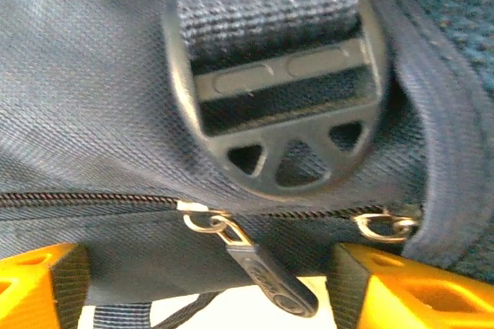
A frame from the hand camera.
offset from gripper axis to the dark strap near (x=122, y=326) ... left 1.0 inches; down 1.1 inches
the dark strap near (x=122, y=326) camera distance ... 4.2 inches
